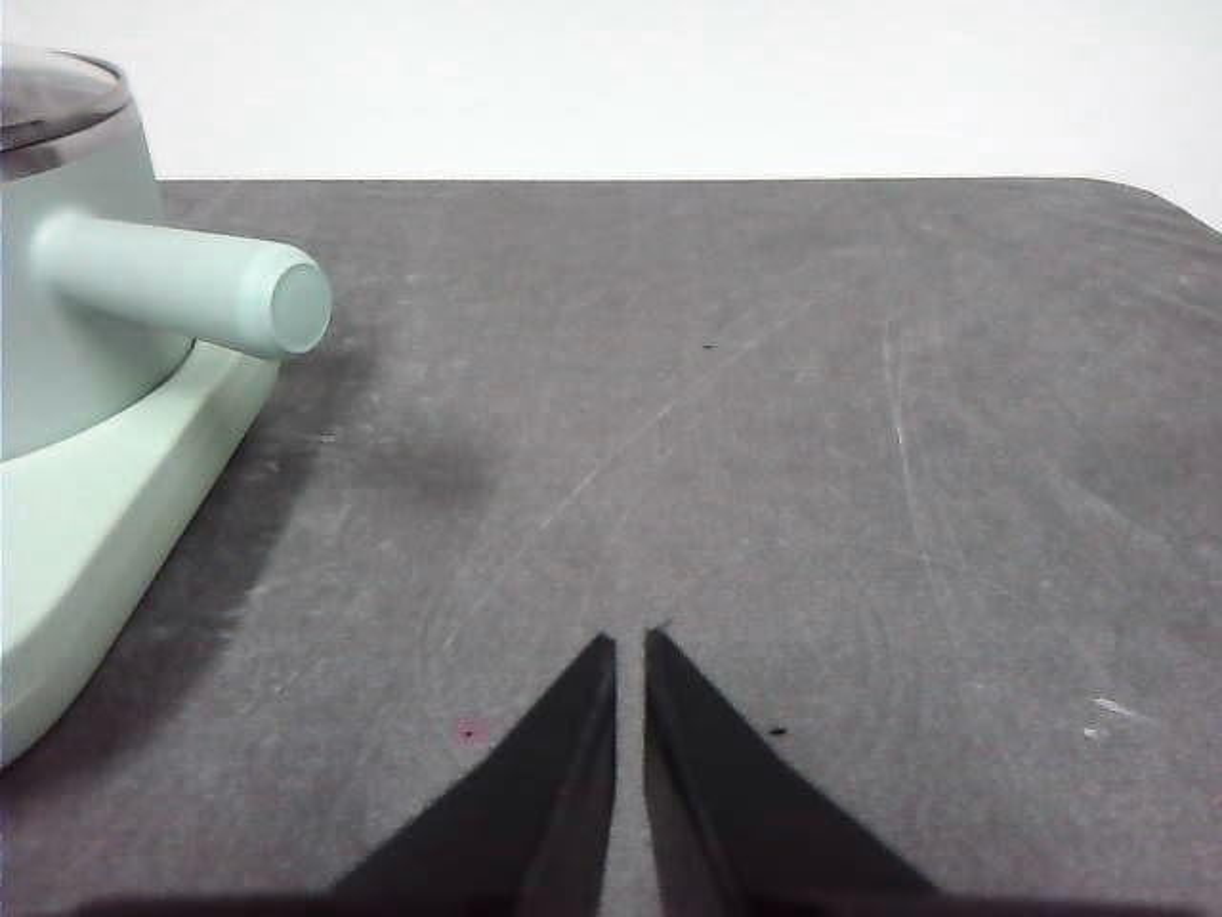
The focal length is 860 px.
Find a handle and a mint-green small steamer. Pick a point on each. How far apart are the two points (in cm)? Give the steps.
Handle: at (252, 297), depth: about 22.4 cm
Mint-green small steamer: at (159, 354), depth: about 29.5 cm
Offset in the image plane: about 6.3 cm
Depth offset = 29.5 - 22.4 = 7.1 cm
Total distance = sqrt(offset in the image plane^2 + depth offset^2) = sqrt(6.3^2 + 7.1^2) = 9.5 cm
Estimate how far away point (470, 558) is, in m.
0.31
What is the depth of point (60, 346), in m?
0.26
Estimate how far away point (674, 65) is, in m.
0.64
